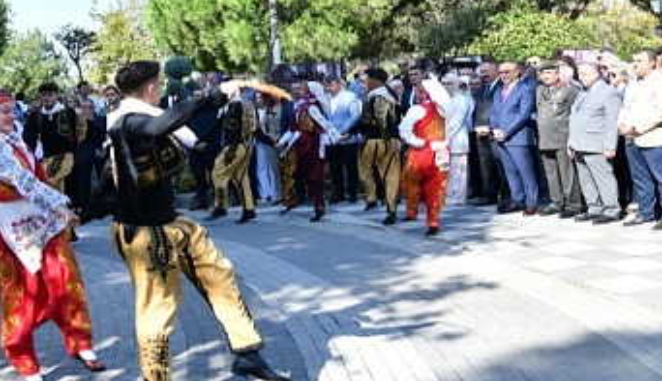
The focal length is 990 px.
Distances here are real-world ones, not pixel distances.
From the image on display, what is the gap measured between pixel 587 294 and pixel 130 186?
393 cm

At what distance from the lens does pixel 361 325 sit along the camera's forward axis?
272 inches

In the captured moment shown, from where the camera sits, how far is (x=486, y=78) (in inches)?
503

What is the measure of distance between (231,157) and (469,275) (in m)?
4.85

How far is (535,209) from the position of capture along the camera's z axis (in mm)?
11954

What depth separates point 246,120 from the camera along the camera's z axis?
12309 millimetres

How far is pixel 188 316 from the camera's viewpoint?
7.31 m

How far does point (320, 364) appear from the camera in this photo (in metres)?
5.98

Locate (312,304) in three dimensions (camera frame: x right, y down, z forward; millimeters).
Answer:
(-141, 868, 7632)

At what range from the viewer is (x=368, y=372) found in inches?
228

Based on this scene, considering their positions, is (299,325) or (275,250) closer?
(299,325)

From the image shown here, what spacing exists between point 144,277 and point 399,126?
20.0 feet

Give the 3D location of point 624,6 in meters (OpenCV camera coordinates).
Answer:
(15.52, -9.74, 52.12)

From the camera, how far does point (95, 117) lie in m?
13.9

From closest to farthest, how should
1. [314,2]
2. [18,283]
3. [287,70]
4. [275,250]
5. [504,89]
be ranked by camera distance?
[18,283], [275,250], [504,89], [287,70], [314,2]

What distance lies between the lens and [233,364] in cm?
582

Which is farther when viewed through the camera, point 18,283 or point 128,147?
point 18,283

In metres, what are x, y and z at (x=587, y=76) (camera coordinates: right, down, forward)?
(2.84, -1.27, 10.96)

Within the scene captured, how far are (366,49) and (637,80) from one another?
28929 mm

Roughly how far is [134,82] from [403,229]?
644cm

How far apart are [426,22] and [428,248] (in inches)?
955

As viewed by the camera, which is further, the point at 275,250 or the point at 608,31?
the point at 608,31

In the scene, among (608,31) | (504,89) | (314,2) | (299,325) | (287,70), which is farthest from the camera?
(608,31)
